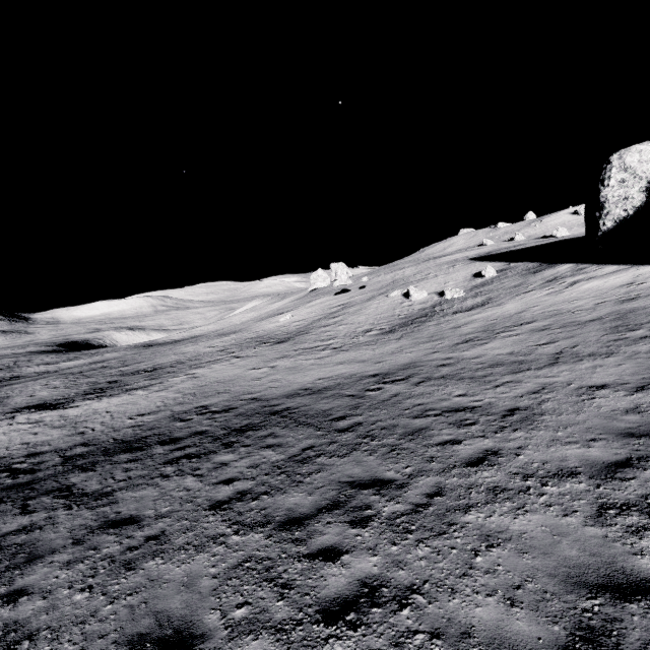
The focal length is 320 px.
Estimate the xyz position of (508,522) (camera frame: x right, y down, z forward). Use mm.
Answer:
(2928, 3155, 5191)

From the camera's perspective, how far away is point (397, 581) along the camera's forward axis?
460 centimetres

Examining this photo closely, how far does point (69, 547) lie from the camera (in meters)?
7.05

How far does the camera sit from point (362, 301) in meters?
42.2

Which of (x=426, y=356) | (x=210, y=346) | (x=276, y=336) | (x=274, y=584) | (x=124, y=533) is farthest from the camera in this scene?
(x=210, y=346)

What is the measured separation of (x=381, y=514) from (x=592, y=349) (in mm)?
10267

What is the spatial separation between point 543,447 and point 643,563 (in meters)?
2.91

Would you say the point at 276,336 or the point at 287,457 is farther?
the point at 276,336

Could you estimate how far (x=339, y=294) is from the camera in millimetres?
56125

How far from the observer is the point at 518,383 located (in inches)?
409

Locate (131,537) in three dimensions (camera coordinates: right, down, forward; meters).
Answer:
(-4.14, 4.55, 6.95)

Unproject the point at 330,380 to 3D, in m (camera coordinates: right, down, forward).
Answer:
(0.28, 2.77, 16.27)

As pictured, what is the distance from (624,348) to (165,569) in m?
14.2

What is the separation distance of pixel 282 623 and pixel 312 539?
4.85ft

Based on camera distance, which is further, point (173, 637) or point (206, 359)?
point (206, 359)

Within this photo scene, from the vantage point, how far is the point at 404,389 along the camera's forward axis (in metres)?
12.5

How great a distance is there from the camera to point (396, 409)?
10.7 metres

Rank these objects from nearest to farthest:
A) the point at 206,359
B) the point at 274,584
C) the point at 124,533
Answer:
the point at 274,584 < the point at 124,533 < the point at 206,359

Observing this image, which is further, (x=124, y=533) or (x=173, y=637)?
(x=124, y=533)

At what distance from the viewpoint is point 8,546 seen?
755cm

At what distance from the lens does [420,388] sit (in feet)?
39.8

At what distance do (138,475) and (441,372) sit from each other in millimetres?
11327

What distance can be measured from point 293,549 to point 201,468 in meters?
5.11
